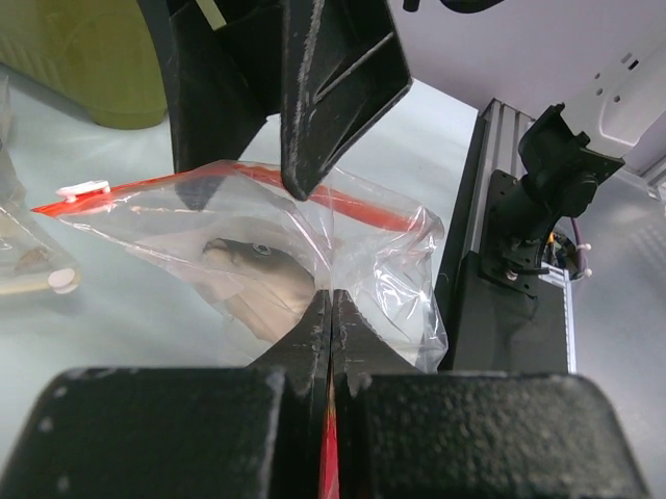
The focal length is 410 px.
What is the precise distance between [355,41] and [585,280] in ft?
1.48

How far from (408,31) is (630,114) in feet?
1.43

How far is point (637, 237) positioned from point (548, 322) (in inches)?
10.95

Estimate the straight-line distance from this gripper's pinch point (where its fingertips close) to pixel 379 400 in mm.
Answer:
116

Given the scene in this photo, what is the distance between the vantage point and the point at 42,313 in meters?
0.29

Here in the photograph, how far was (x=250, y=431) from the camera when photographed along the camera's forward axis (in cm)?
3.2

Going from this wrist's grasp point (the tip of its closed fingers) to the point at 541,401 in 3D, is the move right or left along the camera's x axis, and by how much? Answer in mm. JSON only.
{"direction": "right", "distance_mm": 19}

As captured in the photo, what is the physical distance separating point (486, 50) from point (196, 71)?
24.06 inches

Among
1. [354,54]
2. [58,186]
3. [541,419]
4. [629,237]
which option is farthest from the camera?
[629,237]

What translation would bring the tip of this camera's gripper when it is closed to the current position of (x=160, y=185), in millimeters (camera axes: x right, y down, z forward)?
(-65, -43, 3)

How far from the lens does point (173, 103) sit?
0.636 feet

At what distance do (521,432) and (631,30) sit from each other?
2.501 ft

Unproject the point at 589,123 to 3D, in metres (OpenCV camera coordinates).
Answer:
(0.231, -0.118, 0.367)

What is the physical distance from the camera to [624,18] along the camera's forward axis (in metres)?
0.57

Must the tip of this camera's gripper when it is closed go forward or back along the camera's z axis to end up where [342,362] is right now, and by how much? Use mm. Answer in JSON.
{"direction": "back", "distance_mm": 66}

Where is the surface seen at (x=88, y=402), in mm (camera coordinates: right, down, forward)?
(-20, 12, 33)

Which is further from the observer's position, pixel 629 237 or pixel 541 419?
pixel 629 237

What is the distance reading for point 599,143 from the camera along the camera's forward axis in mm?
366

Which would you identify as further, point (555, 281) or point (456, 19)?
point (456, 19)

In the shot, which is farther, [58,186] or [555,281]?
[555,281]

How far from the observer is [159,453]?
0.03m

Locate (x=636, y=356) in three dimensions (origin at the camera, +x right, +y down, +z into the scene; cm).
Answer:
(32.9, 11.4, 44.2)

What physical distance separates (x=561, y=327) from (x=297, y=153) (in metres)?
0.39

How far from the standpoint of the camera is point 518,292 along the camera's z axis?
1.455 ft

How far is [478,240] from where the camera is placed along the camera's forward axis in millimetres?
480

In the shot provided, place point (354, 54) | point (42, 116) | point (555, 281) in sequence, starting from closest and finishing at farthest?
point (354, 54) < point (42, 116) < point (555, 281)

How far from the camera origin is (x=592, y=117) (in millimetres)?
364
